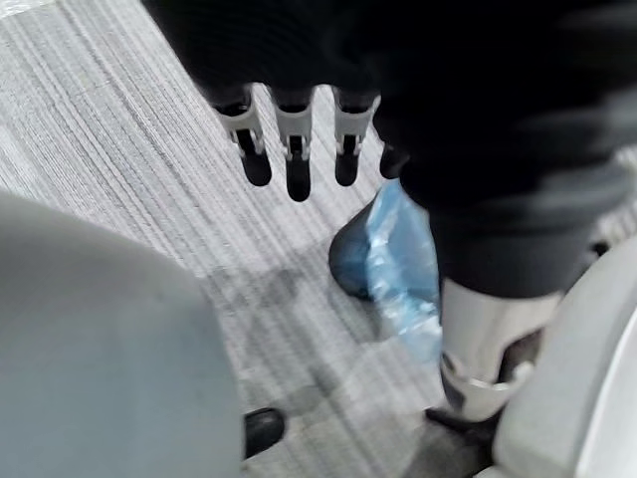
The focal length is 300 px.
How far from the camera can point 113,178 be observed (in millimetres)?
502

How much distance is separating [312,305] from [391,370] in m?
0.21

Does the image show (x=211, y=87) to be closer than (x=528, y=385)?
Yes

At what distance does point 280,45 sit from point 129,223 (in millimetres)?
538

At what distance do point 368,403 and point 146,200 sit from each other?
0.54 m

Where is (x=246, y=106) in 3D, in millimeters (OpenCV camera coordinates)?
(-33, -58, 122)

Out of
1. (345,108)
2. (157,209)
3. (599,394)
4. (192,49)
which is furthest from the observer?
(157,209)

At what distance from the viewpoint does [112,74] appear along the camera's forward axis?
0.53 meters

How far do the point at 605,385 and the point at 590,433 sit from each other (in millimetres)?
66

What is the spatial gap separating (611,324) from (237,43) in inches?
23.99

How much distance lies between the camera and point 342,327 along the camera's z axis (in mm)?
576

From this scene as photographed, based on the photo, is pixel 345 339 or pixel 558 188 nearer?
pixel 558 188

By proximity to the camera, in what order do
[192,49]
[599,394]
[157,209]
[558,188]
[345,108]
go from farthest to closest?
[157,209]
[599,394]
[345,108]
[192,49]
[558,188]

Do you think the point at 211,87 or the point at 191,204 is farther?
the point at 191,204

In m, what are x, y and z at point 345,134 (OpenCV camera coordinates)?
(0.009, -0.056, 0.149)

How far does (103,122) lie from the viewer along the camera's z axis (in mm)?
509

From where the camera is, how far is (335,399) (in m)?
0.55

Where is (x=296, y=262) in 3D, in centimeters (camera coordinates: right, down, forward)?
(-6.0, 2.7, 56.8)

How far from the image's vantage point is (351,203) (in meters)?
0.62

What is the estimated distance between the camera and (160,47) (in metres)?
0.56

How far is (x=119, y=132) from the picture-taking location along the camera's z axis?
1.689ft

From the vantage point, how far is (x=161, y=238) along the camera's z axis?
0.51 metres

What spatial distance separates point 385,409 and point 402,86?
2.074 feet
